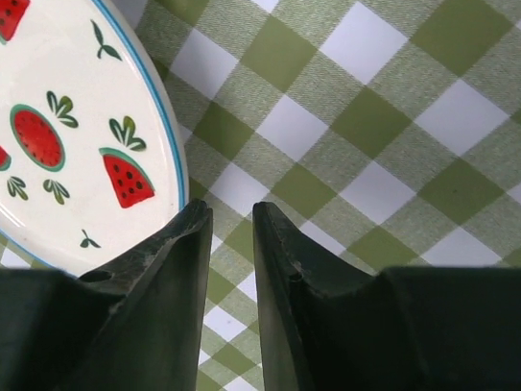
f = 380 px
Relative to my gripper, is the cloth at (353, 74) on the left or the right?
The cloth at (353, 74)? right.
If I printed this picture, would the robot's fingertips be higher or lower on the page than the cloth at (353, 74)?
In the picture, the robot's fingertips appear lower than the cloth at (353, 74).
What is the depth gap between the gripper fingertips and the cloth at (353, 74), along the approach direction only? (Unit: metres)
I'd say 0.045 m.
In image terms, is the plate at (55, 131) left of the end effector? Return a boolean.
true
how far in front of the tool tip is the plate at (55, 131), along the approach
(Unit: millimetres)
Roughly 60 mm ahead of the tips.
